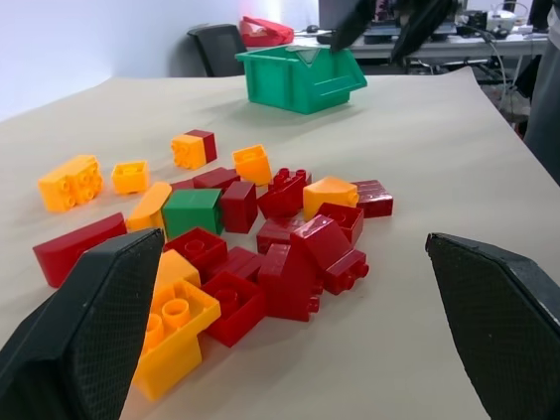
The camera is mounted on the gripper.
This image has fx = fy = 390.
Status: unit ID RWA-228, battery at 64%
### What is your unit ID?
My unit ID is RWA-228.

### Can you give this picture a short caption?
Toy bricks scattered on a table

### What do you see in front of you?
I see a pile of red, yellow-orange and green toy bricks on a pale table between my gripper's dark fingers, with a green container further back.

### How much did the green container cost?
Can't tell from a photo

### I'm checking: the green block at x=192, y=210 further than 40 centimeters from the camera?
No

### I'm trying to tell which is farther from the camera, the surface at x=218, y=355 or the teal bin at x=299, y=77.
teal bin at x=299, y=77

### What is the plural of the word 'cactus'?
Cacti or cactuses

